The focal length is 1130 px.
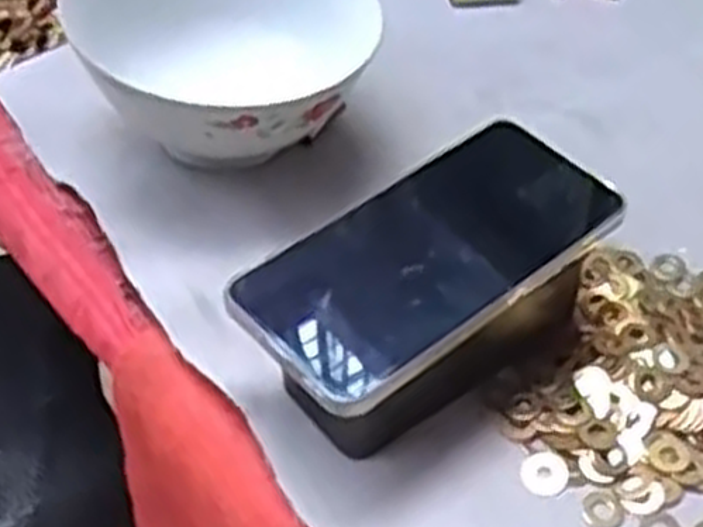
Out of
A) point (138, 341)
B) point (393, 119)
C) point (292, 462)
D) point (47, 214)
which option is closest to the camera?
point (292, 462)

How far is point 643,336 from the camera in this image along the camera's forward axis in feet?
1.610

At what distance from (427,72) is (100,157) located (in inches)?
7.11

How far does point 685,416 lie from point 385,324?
13.7cm

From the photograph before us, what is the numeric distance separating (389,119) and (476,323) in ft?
0.640

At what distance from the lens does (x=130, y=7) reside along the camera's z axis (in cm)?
55.0

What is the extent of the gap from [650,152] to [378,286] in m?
0.225

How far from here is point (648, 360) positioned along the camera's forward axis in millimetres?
478

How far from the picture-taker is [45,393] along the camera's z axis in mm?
653

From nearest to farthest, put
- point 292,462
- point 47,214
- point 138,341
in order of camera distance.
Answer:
point 292,462 < point 138,341 < point 47,214

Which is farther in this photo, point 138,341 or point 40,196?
point 40,196

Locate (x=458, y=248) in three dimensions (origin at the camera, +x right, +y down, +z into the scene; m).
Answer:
(0.043, -0.006, 0.449)

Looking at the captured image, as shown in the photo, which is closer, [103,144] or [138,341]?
[138,341]

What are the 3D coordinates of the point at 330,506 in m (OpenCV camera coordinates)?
(-0.008, 0.092, 0.429)

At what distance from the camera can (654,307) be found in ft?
1.672

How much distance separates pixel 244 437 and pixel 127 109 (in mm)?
166

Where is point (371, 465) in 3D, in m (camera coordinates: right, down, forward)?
(0.008, 0.080, 0.451)

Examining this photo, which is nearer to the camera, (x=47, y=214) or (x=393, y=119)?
(x=47, y=214)

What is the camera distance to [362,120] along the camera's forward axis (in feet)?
1.982

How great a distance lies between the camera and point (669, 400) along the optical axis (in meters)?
0.468

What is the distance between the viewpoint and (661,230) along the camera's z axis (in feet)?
1.803

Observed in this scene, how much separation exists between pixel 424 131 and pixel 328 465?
215 mm

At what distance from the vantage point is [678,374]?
0.473m
